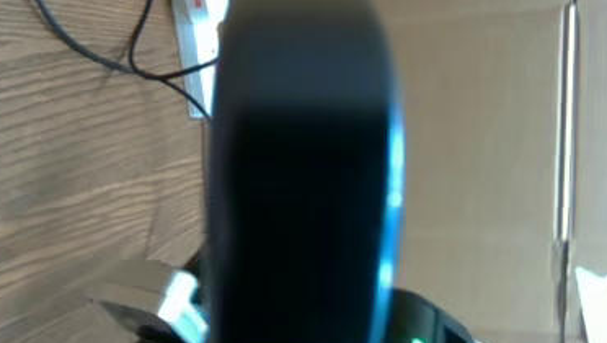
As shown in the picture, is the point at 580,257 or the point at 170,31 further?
the point at 580,257

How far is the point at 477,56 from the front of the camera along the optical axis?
2.986ft

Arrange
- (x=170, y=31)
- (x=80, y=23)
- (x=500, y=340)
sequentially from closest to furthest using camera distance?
(x=80, y=23), (x=170, y=31), (x=500, y=340)

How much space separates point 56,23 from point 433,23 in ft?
2.225

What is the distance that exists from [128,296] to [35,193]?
0.613 ft

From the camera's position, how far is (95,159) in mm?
433

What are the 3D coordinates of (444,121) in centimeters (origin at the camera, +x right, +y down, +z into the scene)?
(23.9, -8.5, 94.2)

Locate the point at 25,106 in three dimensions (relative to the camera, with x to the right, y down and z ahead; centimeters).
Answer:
(-19.9, -4.6, 36.2)

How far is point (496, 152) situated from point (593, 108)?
154mm

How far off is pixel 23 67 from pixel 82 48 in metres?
0.065

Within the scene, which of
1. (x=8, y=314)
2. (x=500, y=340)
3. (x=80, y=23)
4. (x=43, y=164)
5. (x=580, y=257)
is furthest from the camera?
(x=500, y=340)

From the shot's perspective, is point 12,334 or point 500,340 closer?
point 12,334

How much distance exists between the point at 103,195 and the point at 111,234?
0.036m

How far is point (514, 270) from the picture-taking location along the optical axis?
0.955 metres

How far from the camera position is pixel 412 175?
0.974 meters

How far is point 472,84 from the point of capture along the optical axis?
919 millimetres

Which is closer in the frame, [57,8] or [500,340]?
[57,8]

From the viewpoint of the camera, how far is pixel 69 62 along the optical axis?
405 mm

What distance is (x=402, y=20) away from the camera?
3.056 feet

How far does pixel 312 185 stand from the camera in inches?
1.66

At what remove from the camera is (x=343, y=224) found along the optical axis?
4.3cm

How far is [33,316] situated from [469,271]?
0.786m

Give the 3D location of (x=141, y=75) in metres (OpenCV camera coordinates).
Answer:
(-0.155, -0.091, 0.496)
